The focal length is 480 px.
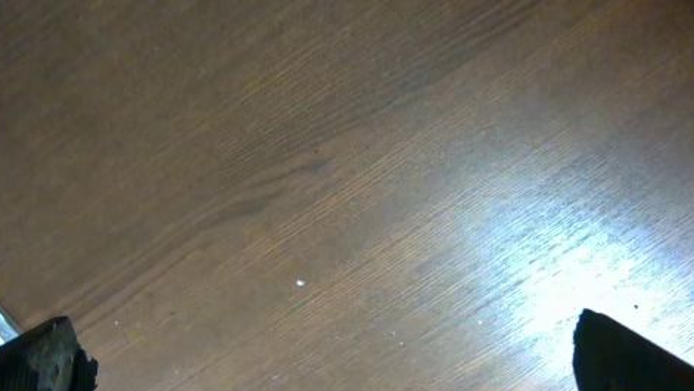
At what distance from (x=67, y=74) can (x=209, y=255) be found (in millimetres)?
153

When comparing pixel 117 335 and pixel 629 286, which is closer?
pixel 117 335

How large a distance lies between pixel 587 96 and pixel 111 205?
1.098 feet

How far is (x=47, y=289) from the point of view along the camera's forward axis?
1.039 feet

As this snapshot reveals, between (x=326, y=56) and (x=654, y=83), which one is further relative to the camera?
(x=654, y=83)

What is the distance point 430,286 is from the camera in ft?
1.148

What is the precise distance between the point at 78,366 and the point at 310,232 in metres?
0.246

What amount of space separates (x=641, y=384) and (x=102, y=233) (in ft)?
1.044

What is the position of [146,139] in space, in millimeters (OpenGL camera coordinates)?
(-134, 37, -307)

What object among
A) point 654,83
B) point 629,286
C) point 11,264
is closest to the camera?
point 11,264

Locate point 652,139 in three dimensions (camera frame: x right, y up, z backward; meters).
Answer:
(0.214, 0.040, -0.351)

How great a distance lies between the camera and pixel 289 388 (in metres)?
0.351

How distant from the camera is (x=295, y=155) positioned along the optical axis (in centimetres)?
32.2

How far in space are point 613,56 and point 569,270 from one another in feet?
0.501

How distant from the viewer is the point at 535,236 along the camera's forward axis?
353 mm

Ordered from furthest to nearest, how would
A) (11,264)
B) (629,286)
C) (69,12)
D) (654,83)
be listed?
1. (629,286)
2. (654,83)
3. (11,264)
4. (69,12)

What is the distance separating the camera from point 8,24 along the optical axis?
0.284 meters

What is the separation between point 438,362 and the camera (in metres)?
0.361

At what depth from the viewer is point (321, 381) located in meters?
0.353

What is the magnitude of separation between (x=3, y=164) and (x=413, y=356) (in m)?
0.313

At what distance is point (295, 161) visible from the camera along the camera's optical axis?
32.2cm

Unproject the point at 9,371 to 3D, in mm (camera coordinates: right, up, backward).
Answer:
(-51, -27, -70)

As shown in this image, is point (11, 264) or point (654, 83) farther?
point (654, 83)
